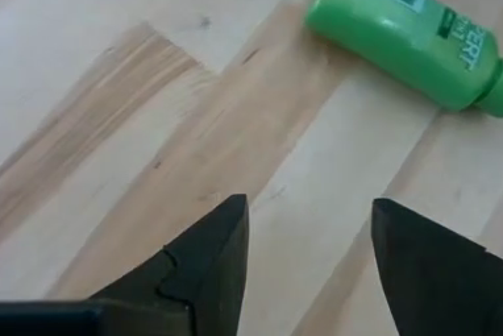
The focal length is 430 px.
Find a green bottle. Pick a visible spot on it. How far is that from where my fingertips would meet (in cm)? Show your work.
Where the fingertips would meet: pixel (311, 214), depth: about 11.0 cm
Green bottle: pixel (371, 12), depth: about 16.8 cm
Ahead = object depth - fingertip depth = 16.8 - 11.0 = 5.8 cm
Right of the fingertips: about 2.9 cm
Down from the fingertips: about -6.9 cm
Total distance = sqrt(ahead^2 + right^2 + down^2) = sqrt(5.8^2 + 2.9^2 + (-6.9)^2) = 9.5 cm
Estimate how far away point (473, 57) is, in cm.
17.2
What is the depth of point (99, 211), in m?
0.17
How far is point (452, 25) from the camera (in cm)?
17.2
